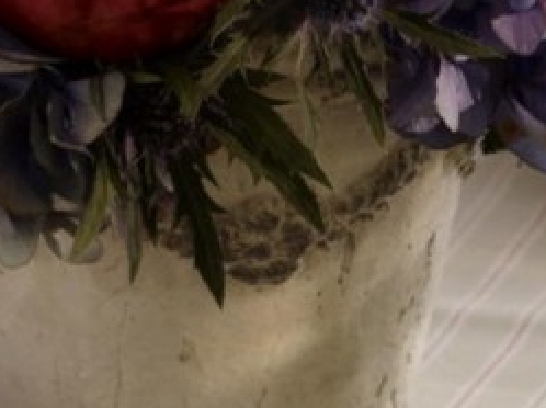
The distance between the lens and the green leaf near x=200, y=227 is 38 inches.
